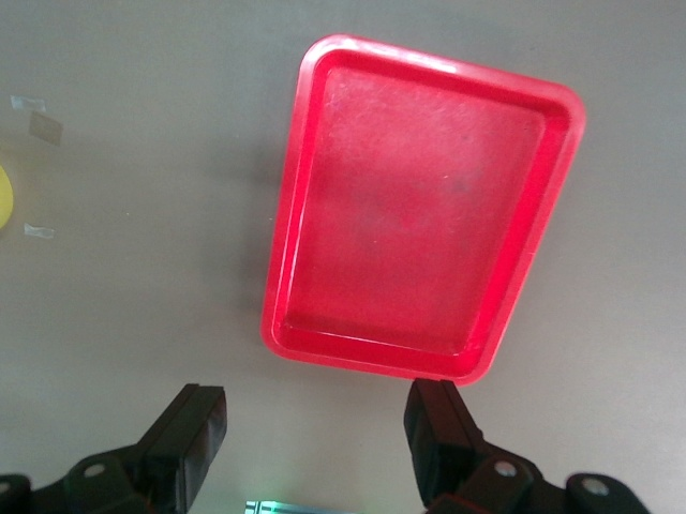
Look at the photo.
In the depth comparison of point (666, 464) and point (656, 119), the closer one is point (656, 119).
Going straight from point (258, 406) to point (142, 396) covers 14.9 cm.
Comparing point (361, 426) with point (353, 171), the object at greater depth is point (361, 426).
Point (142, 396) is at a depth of 52.5 cm.
